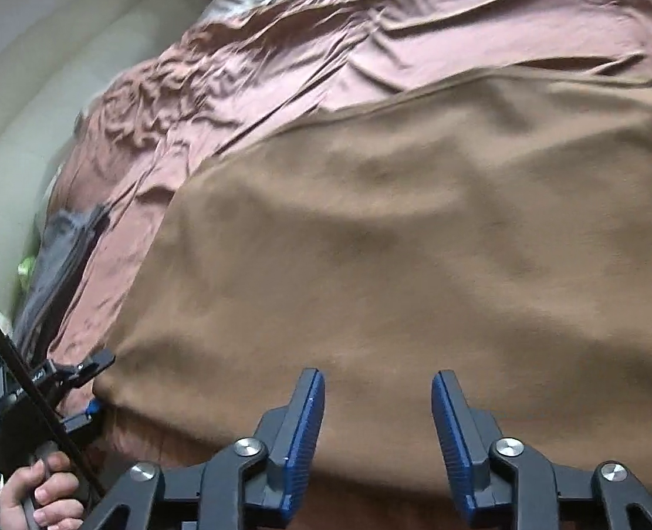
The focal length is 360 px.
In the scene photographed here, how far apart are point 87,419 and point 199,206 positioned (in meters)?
0.247

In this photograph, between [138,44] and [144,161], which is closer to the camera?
[144,161]

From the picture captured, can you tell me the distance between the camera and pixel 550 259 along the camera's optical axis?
0.151 m

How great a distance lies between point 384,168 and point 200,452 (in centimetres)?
22.9

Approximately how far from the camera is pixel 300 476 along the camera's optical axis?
0.251 feet

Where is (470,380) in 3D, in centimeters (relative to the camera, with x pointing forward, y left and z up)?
(14.0, -5.9, -4.7)

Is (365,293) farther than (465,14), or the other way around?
(465,14)

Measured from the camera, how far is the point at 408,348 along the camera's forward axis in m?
0.165

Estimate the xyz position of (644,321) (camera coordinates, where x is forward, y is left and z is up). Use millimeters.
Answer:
(111, -131, -22)

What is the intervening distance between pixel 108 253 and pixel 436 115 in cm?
47.9

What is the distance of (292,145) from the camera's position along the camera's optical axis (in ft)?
1.154

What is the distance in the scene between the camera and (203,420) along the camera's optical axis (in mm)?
204

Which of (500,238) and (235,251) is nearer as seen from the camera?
(500,238)

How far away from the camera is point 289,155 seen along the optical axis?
1.126 feet

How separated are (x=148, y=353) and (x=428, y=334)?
0.763 feet

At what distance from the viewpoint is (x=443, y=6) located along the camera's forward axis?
0.420 m

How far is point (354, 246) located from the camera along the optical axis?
223 mm

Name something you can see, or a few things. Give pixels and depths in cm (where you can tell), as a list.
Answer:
- tan cloth [470, 267]: 17.3 cm
- brown bed cover [323, 50]: 52.6 cm
- grey garment [59, 255]: 59.9 cm
- white wall [30, 67]
